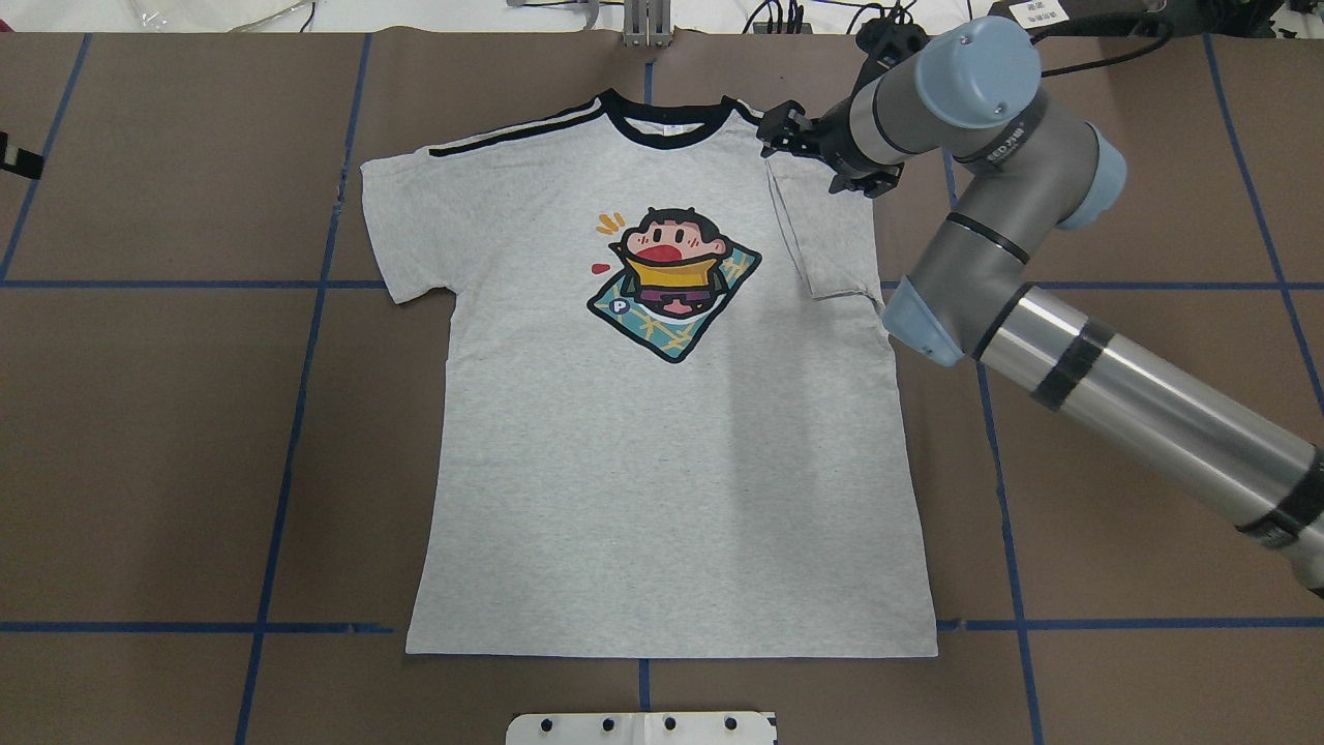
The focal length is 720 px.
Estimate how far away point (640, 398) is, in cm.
84.5
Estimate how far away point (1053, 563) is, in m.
0.79
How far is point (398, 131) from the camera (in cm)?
97.4
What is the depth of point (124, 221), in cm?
92.8
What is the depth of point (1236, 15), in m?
1.15
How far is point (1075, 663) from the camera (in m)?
0.75
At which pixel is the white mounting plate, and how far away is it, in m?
(706, 727), 0.711 m
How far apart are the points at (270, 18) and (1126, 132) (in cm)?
131.2
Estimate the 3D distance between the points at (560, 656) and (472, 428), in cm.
26.8
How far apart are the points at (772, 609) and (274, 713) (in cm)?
51.3
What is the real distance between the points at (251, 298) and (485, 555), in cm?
44.1
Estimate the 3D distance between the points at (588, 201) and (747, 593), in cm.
52.1
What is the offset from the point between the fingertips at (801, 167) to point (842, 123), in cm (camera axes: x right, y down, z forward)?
0.7, 0.7, -16.3
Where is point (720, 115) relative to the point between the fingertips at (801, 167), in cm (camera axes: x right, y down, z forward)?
-8.0, -11.4, 15.6
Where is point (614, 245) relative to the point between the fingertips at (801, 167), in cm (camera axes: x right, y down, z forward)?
-21.8, 7.5, 8.7
